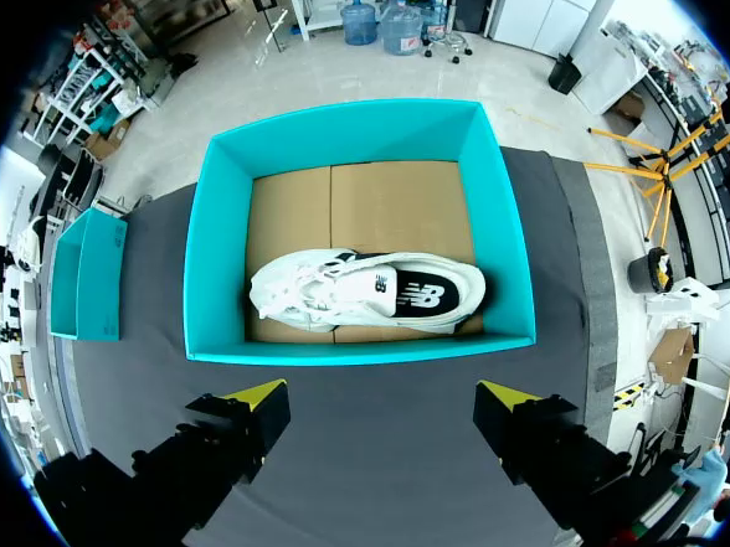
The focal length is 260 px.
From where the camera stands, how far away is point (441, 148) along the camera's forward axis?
1.176 feet

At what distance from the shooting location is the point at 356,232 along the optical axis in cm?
38.1

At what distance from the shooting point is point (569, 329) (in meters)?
0.325

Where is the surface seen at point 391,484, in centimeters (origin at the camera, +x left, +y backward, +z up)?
(-3.5, -30.8, -32.8)

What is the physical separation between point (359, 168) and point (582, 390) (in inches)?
21.42

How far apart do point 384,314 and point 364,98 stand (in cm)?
160.4

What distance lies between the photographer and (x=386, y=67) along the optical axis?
143.7cm

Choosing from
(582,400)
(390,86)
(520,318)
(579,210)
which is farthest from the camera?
(390,86)

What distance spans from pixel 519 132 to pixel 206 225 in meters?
1.722

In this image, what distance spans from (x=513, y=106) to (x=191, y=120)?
8.128ft

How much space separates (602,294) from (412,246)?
0.371 m

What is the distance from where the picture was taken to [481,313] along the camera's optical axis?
0.339 meters

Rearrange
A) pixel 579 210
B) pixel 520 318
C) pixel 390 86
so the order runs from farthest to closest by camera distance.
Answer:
pixel 390 86 → pixel 579 210 → pixel 520 318

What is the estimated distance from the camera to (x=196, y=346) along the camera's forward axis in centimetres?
24.8

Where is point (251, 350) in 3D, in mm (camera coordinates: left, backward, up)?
(134, -276, -88)

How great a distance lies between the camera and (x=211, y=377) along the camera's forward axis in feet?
1.202

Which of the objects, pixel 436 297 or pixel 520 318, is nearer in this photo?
pixel 520 318

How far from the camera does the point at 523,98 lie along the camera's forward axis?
130.8cm

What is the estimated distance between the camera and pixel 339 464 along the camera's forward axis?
322 mm

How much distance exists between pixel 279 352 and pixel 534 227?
0.417m

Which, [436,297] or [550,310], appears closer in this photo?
[436,297]

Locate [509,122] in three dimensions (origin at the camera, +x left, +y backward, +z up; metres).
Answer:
(-0.892, -1.273, 0.990)

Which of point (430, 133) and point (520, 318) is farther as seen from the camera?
point (430, 133)
